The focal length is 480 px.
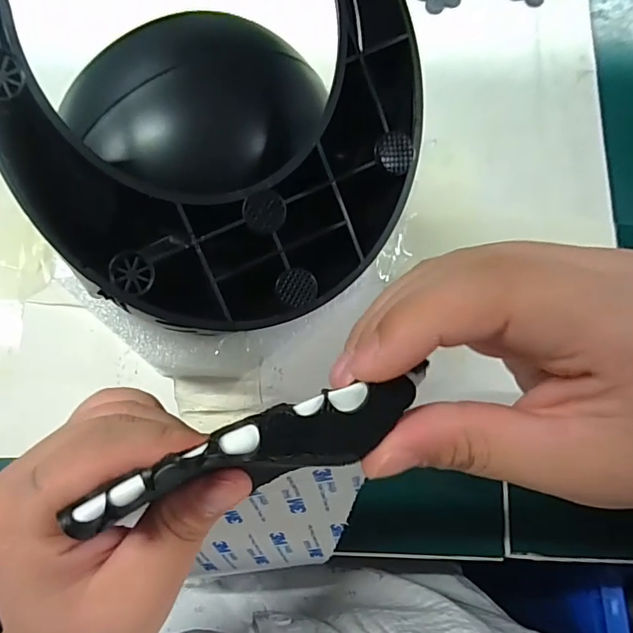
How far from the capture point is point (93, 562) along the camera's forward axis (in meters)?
0.12

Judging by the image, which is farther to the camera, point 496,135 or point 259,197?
point 496,135

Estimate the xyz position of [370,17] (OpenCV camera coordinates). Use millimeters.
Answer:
(12, -80, 152)

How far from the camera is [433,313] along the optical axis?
0.12 meters

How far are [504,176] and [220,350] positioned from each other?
0.19m

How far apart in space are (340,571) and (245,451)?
215 millimetres

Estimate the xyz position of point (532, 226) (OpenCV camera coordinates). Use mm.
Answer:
(109, -42, 290)

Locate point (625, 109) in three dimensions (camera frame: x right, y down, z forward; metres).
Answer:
(0.162, -0.106, 0.316)

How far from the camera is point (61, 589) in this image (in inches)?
4.62

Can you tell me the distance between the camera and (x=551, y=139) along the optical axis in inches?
12.15

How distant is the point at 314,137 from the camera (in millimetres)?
143

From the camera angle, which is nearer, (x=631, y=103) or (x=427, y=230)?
(x=427, y=230)

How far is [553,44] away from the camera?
0.32 m

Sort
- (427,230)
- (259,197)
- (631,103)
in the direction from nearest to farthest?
(259,197)
(427,230)
(631,103)

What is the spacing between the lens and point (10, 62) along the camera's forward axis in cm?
12.0

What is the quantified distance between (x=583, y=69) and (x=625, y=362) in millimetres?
260

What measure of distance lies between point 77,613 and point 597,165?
12.96 inches

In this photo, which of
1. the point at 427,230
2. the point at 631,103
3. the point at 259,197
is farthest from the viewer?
the point at 631,103

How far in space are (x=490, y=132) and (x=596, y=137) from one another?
0.186 ft

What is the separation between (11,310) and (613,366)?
25.7 centimetres

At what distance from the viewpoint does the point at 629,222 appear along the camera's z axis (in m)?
0.30

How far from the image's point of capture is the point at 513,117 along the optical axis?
310 millimetres
